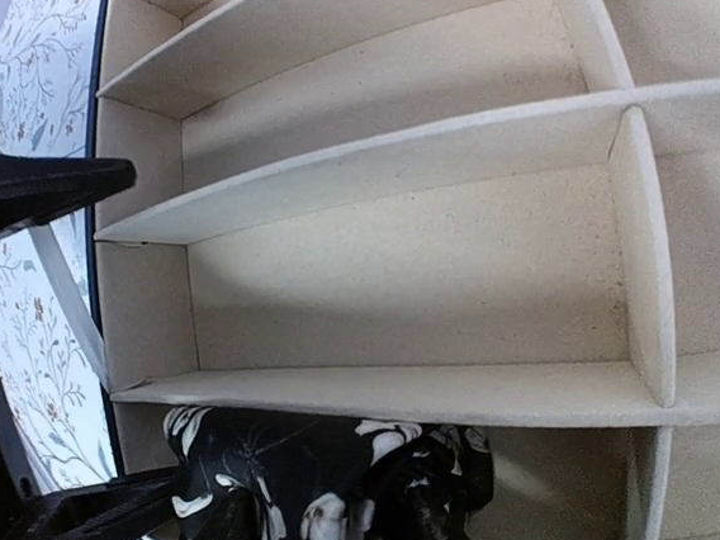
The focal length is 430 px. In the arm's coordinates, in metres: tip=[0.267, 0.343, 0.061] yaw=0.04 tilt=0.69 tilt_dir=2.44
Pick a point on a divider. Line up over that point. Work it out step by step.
Divider: pixel (638, 190)
Going straight down, the gripper lands at: (328, 503)
Offset right in the picture: about 0.066 m
Offset up in the picture: about 0.069 m
Picture right, in the arm's axes = (cos(yaw), sin(yaw)) = (cos(0.04), sin(0.04)) = (0.999, 0.040)
Picture up, in the arm's axes = (-sin(yaw), cos(yaw)) = (-0.040, 0.999)
Move = offset right * picture right + offset up * picture up = 0.066 * (0.999, 0.040) + 0.069 * (-0.040, 0.999) = (0.063, 0.072) m
Target = tip + move = (0.267, 0.343) + (0.063, 0.072) = (0.330, 0.415) m
Length of the move = sqrt(0.063^2 + 0.072^2) = 0.096 m
Lined up before moving (within 0.02 m)? 0.096 >= 0.02, so no
